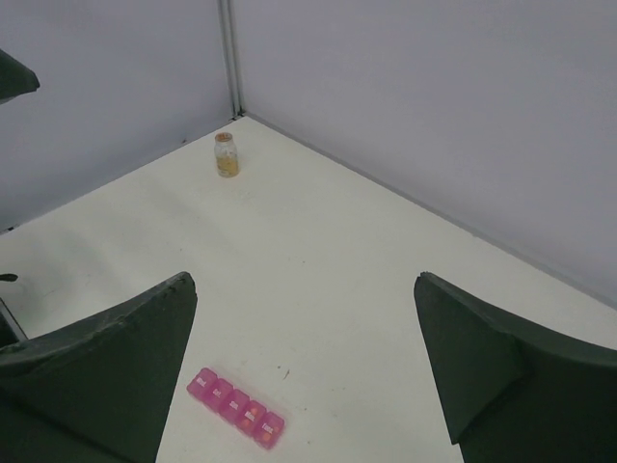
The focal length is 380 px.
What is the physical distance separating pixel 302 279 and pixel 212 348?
193 millimetres

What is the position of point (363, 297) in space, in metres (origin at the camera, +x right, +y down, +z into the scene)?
(0.094, 0.110, 0.652)

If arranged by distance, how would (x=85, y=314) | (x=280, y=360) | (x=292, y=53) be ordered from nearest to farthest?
1. (x=280, y=360)
2. (x=85, y=314)
3. (x=292, y=53)

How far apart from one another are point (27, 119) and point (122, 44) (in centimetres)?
24.6

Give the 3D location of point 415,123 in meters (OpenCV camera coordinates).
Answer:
(0.212, -0.221, 0.749)

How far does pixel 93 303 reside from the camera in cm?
62.8

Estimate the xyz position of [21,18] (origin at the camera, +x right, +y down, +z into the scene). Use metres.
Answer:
(-0.507, -0.379, 0.656)

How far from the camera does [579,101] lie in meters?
0.549

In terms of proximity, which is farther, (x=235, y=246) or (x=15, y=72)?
(x=235, y=246)

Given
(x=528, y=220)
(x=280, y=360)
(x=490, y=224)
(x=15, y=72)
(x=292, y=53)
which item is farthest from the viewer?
(x=292, y=53)

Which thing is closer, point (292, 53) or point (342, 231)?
point (342, 231)

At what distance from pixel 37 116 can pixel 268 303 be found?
0.605 meters

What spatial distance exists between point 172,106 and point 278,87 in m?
0.278

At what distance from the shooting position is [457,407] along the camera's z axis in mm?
107

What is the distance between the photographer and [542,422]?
2.73 inches

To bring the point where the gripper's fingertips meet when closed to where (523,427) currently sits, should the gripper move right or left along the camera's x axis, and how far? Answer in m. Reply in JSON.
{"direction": "right", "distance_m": 0.045}

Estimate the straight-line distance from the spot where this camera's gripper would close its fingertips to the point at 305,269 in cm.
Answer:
54.3

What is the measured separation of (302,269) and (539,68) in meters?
0.496

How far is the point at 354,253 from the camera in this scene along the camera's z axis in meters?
0.722

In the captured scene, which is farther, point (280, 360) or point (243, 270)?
point (243, 270)

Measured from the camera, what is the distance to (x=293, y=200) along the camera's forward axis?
822mm

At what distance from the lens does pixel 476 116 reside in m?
0.660

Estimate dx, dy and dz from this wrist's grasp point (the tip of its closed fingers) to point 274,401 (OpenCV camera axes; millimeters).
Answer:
(-49, 219, 378)

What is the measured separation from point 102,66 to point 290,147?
17.66 inches

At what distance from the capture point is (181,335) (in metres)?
0.131

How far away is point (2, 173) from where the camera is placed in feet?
2.455

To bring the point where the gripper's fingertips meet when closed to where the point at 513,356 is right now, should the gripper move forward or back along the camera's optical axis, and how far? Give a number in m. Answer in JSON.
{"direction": "back", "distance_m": 0.071}
